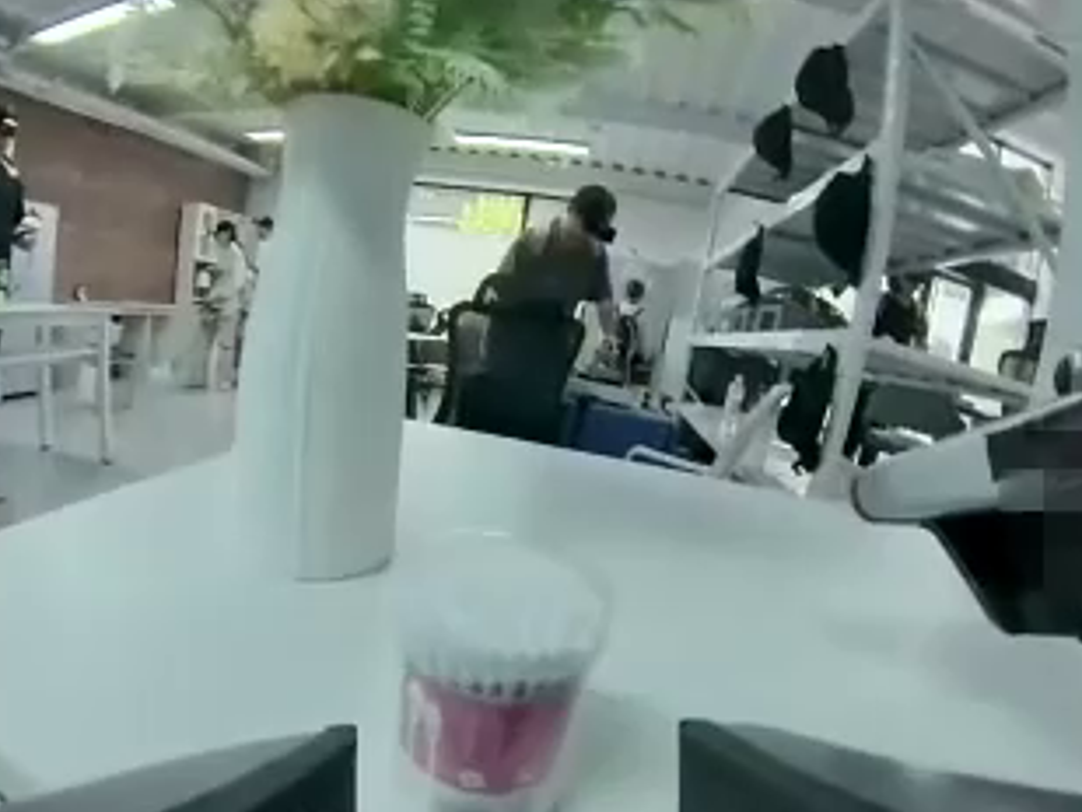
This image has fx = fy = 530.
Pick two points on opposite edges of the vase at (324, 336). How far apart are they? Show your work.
Real size ≈ 7.6 cm
Endpoints: (246, 330), (403, 344)
Apparent size = √((403 − 246)² + (344 − 330)²) = 158 px
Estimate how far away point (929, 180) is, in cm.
94.4
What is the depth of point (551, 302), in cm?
185.9
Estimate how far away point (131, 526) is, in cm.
27.4
